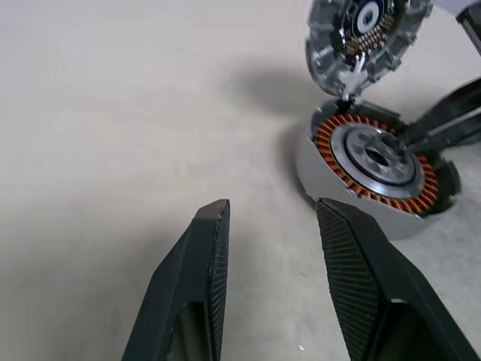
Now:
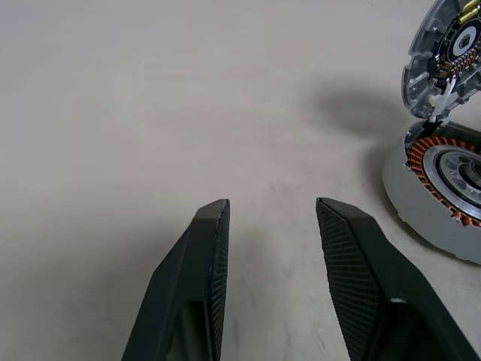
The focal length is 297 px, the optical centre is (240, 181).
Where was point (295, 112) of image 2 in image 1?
[215, 91]
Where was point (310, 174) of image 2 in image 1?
[222, 153]
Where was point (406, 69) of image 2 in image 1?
[307, 41]
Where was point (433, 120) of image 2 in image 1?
[346, 98]
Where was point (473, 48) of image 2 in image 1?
[378, 26]
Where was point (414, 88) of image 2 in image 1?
[319, 62]
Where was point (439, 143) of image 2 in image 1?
[352, 121]
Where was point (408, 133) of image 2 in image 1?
[319, 110]
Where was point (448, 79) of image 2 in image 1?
[357, 56]
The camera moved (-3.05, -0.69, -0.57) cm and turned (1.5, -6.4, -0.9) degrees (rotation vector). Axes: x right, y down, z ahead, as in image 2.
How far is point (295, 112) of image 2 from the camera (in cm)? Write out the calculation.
Same point in image 1: (215, 91)
Lens distortion: small
Without the rotation = (215, 91) rotated by (-1.5, 6.4, 0.9) degrees = (250, 100)
Disparity in x = 250 - 295 = -45 px
Pixels from centre = 250 - 240 = 10 px
Depth = (focal length · move right - pixels from centre · move ahead) / disparity = (297 · (-3.05) - 10 · (-0.57)) / (-45) = (-905.85 - (-5.7)) / (-45) = -900.15 / (-45) = 20.0 cm
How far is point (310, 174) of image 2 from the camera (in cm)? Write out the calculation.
Same point in image 1: (222, 153)
Lens distortion: small
Without the rotation = (222, 153) rotated by (-1.5, 6.4, 0.9) degrees = (256, 161)
Disparity in x = 256 - 310 = -54 px
Pixels from centre = 256 - 240 = 16 px
Depth = (focal length · move right - pixels from centre · move ahead) / disparity = (297 · (-3.05) - 16 · (-0.57)) / (-54) = (-905.85 - (-9.12)) / (-54) = -896.73 / (-54) = 16.6 cm
